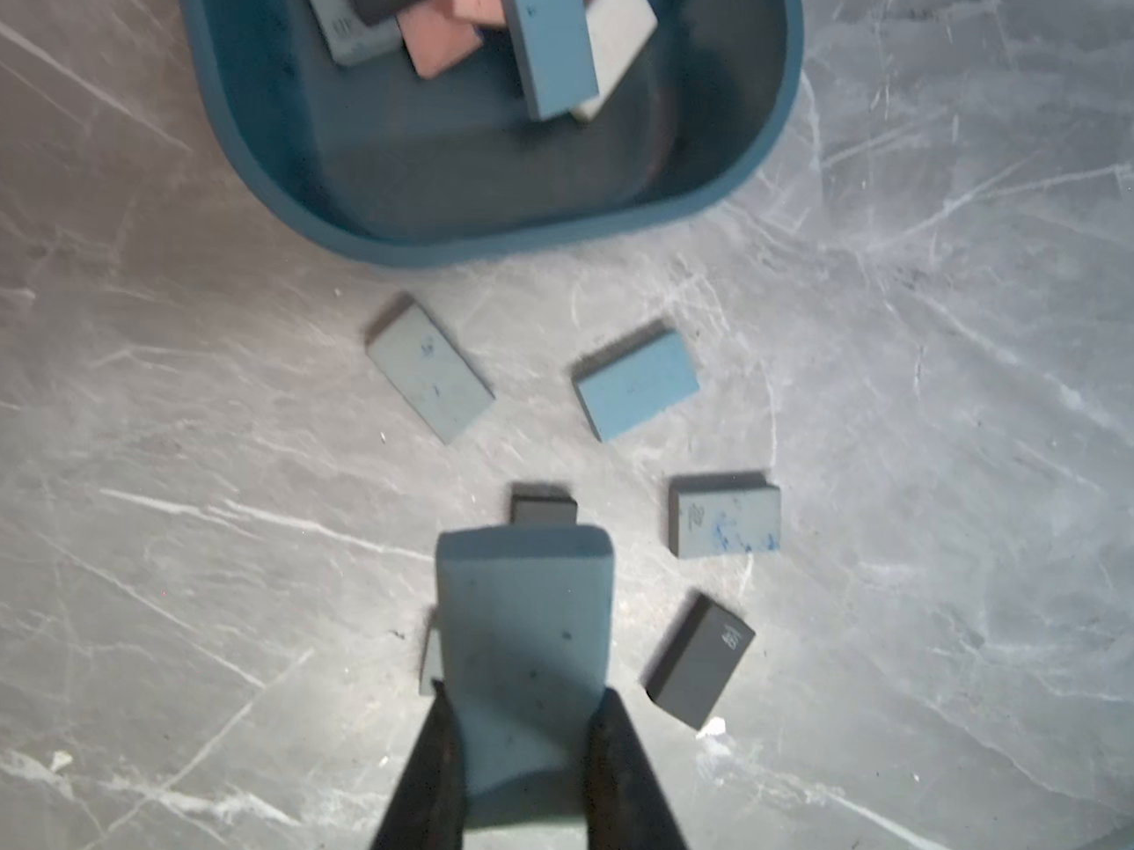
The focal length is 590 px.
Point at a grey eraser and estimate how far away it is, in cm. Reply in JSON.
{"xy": [410, 350], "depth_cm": 21.1}
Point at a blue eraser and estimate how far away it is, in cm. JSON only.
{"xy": [627, 391], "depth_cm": 22.6}
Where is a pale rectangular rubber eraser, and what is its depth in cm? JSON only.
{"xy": [621, 17], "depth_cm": 21.0}
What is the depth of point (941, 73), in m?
0.252
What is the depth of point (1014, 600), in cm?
27.5
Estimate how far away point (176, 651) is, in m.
0.214
